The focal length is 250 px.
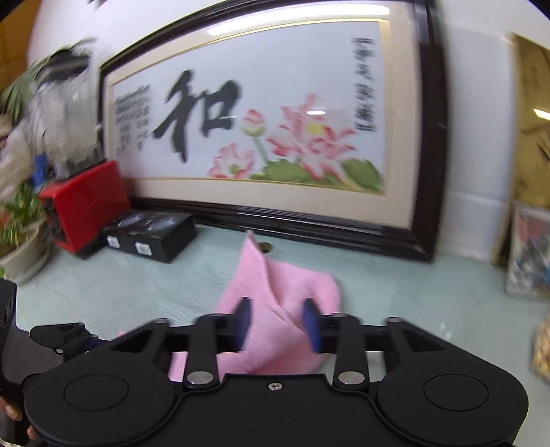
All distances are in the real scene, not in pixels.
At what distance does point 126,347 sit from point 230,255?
0.35 m

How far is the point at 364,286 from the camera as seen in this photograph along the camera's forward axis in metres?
0.33

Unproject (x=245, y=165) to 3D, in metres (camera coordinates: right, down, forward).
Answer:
(-0.054, -0.131, 0.431)

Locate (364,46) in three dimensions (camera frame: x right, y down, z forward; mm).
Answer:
(127, -284, 281)

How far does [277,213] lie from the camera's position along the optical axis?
42.8cm

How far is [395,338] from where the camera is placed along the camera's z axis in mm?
74

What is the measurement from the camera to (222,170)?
45.3 cm

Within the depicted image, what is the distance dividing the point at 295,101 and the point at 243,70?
0.12 meters

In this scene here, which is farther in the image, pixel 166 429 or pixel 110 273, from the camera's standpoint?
pixel 110 273

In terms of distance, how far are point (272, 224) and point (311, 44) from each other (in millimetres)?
308

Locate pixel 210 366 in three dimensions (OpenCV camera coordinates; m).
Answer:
(-0.018, 0.033, 0.061)

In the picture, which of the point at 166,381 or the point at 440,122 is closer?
the point at 166,381

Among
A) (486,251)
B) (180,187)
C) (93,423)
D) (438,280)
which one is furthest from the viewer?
(180,187)

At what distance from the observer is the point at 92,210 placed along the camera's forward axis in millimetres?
437

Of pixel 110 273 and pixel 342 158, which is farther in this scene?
pixel 110 273

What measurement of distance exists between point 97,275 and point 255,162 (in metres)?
0.36

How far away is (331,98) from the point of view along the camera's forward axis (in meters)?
0.33

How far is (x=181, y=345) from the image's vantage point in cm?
8.4

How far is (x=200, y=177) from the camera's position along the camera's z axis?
479 millimetres

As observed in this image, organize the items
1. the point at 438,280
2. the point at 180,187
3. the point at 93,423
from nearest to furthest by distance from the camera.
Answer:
the point at 93,423 → the point at 438,280 → the point at 180,187

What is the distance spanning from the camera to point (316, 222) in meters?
0.40

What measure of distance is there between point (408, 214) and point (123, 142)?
0.66m

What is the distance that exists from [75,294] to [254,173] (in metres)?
0.39
